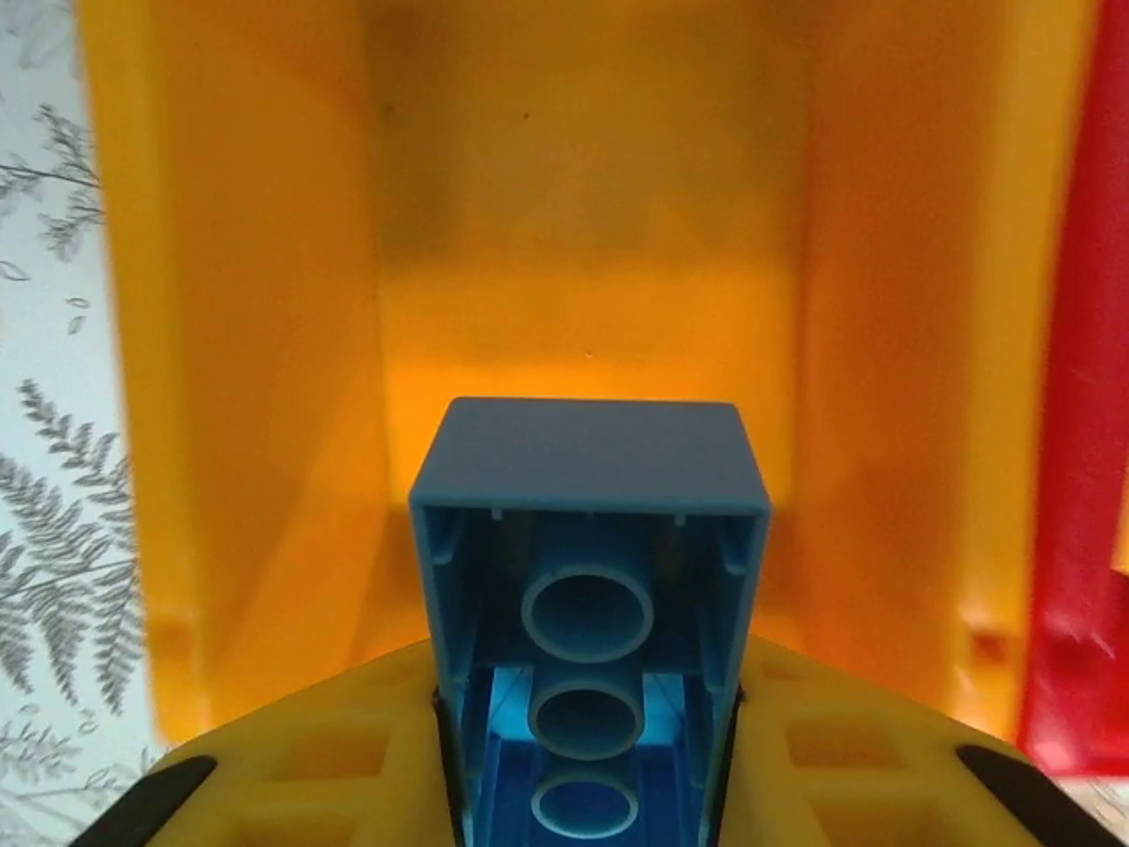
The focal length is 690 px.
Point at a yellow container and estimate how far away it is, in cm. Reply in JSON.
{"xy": [385, 210], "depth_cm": 15.8}
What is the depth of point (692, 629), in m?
0.07
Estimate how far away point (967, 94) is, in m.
0.09
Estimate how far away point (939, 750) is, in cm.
6.2
